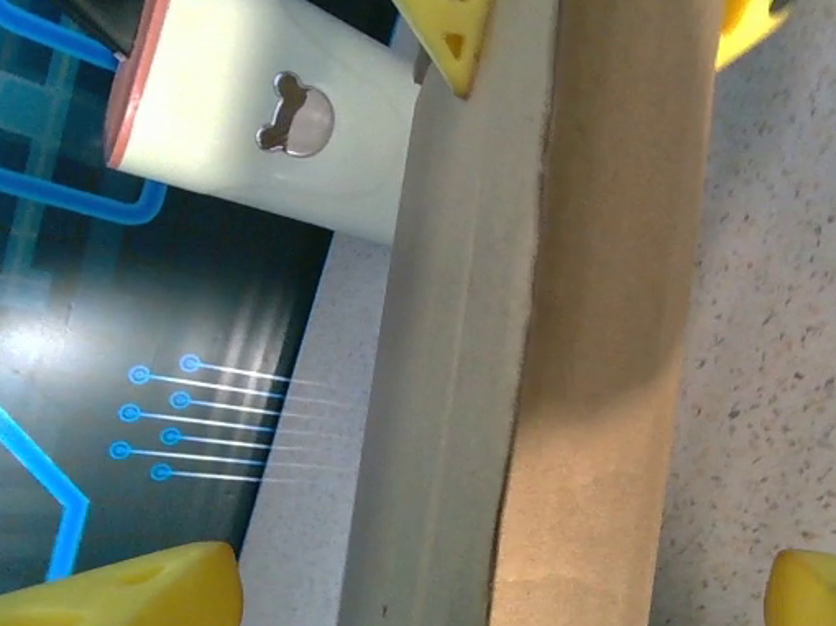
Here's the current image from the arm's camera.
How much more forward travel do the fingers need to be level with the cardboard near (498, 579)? ~0.8 centimetres
